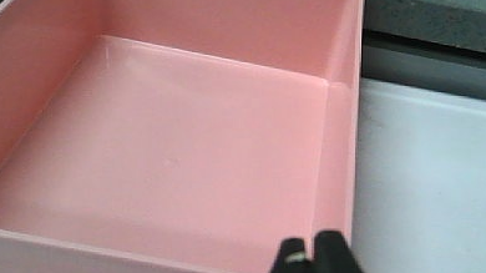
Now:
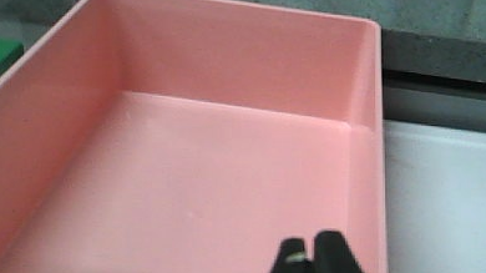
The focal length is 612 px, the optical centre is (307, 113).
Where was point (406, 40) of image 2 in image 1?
[389, 2]
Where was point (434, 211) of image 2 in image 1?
[403, 171]
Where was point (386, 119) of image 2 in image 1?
[363, 77]
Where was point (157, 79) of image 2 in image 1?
[139, 26]
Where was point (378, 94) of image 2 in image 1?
[357, 54]
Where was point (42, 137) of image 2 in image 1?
[22, 81]
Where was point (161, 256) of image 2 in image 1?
[137, 203]
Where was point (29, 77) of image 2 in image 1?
[9, 22]
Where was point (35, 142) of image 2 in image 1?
[15, 86]
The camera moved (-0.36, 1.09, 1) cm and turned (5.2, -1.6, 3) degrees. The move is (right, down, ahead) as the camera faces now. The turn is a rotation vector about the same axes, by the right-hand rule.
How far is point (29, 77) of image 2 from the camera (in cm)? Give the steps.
Same point in image 1: (9, 22)
Lens distortion: small
Corrected for the turn = (9, 22) rotated by (-5.2, 1.6, -3) degrees = (29, 94)
Shift in y = 94 − 77 = 17 px
Pixels from centre = 94 − 113 = -19 px
Depth = (focal length × move down − pixels from centre × move ahead) ÷ shift = (612 × 1.09 − (-19) × 1) ÷ 17 = (667.08 − (-19)) ÷ 17 = 686.08 ÷ 17 = 40.4 cm
